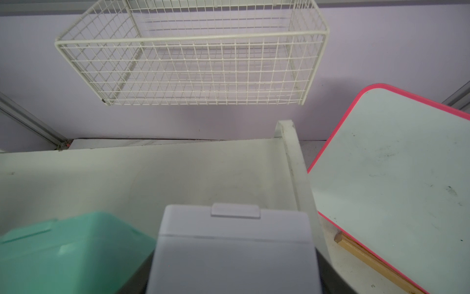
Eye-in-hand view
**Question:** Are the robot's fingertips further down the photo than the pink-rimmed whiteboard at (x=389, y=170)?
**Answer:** Yes

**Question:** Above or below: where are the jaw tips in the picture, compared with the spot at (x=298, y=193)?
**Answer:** Below

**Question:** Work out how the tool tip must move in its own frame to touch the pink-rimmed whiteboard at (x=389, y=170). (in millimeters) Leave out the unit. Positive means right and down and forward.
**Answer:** +252, +67, +158

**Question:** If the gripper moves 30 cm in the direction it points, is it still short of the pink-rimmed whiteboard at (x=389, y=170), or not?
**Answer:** No

